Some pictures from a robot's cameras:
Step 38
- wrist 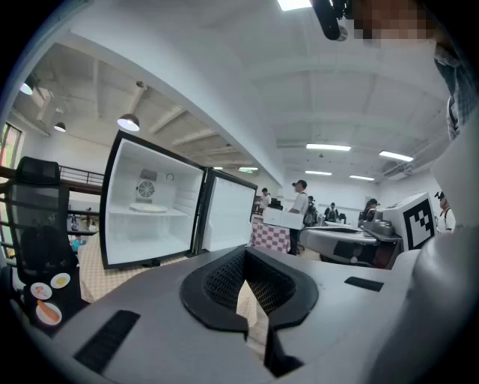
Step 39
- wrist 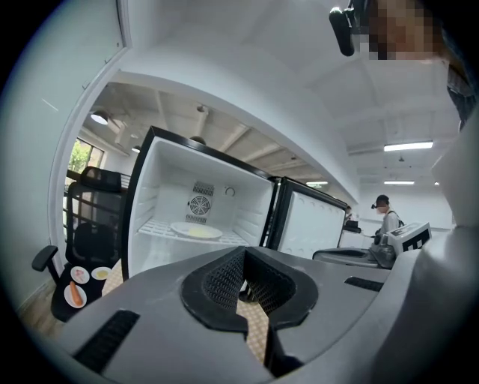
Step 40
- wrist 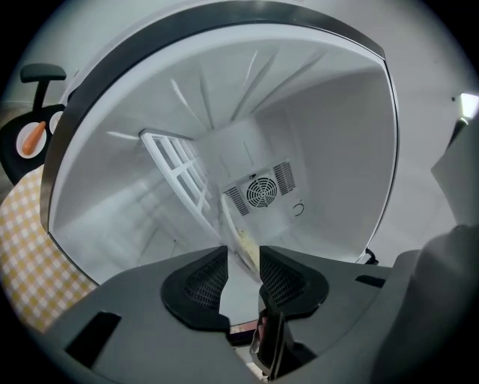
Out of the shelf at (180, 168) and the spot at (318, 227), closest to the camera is the shelf at (180, 168).
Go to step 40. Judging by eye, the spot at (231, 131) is 21 cm from the camera.
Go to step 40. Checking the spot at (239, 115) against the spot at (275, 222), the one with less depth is the spot at (239, 115).
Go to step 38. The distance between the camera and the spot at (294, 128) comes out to 301 cm.
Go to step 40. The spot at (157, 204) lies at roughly 23 cm from the camera.
